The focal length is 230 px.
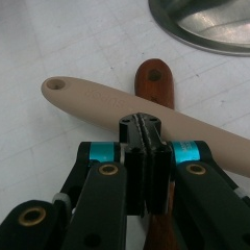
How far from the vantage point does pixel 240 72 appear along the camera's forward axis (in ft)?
0.483

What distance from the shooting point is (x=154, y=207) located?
7.7cm

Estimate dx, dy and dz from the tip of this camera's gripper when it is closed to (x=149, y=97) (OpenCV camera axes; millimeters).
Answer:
(10, -22, 19)

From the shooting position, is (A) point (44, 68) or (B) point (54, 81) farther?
(A) point (44, 68)

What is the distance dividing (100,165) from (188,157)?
29mm

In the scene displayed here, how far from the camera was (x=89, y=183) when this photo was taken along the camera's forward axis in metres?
0.061

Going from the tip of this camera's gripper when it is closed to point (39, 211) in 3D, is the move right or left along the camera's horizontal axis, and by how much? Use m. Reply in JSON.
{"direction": "left", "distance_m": 0.025}

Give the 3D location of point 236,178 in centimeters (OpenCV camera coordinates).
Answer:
(4.9, 2.3, 10.1)

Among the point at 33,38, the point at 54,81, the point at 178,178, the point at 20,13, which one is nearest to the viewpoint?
the point at 178,178

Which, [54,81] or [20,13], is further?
[20,13]

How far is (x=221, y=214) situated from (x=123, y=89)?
0.115m

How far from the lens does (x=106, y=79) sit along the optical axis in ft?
0.529

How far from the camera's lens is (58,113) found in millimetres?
153

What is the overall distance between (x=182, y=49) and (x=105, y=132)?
0.084m

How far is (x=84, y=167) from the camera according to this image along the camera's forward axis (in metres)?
0.077

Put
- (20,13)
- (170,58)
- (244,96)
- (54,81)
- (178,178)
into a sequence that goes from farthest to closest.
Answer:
1. (20,13)
2. (170,58)
3. (244,96)
4. (54,81)
5. (178,178)

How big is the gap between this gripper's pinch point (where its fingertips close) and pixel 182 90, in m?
0.056

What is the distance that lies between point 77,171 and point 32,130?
88 mm

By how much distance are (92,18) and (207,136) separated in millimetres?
160

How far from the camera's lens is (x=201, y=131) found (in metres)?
0.091

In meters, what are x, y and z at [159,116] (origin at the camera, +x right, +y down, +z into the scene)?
(0.015, -0.004, 0.097)

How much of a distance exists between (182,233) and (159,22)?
159 mm

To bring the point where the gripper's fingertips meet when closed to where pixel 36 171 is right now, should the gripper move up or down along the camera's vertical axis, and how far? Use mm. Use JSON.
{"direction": "down", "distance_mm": 22}

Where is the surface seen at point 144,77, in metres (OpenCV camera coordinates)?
(0.012, -0.029, 0.140)

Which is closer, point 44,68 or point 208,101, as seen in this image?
point 208,101

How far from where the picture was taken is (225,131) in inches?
3.57

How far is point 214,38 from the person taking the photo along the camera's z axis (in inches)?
6.37
